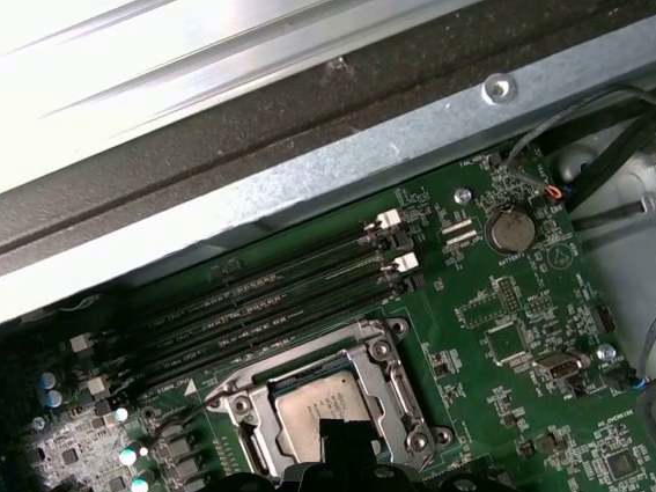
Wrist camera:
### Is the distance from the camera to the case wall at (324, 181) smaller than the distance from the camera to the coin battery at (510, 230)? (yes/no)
Yes.

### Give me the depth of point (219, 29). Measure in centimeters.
23.5

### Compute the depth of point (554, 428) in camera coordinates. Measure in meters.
0.219

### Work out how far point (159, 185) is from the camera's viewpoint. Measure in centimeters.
7.0

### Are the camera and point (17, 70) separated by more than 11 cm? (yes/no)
Yes.

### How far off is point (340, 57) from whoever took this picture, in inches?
2.7

